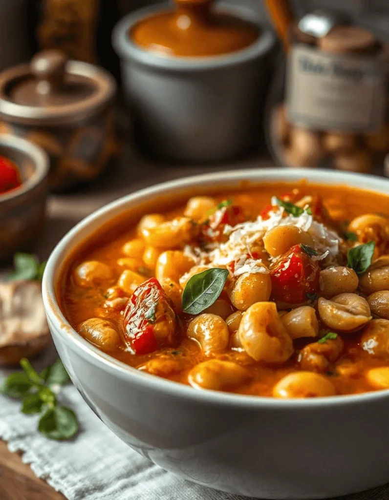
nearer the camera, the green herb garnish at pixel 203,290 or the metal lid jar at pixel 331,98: the green herb garnish
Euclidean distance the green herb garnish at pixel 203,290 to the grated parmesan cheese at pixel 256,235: 4.1 centimetres
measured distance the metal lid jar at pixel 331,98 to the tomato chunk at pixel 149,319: 28.6 centimetres
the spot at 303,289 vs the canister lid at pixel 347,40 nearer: the spot at 303,289
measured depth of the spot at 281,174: 56.4 centimetres
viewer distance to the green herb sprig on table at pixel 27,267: 61.9 centimetres
